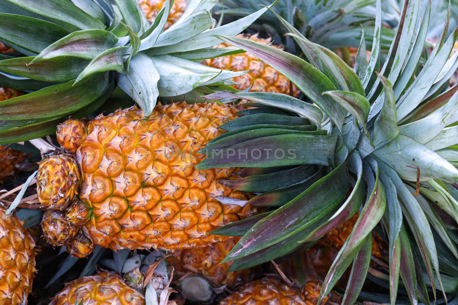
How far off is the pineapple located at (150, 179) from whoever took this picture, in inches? 12.8 inches or so.
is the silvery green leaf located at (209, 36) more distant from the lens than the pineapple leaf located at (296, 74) yep
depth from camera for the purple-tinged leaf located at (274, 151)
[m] Depth: 0.300 metres.
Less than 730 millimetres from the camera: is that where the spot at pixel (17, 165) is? yep
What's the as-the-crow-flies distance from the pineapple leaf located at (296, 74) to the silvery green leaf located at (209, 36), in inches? Close to 4.2 inches.
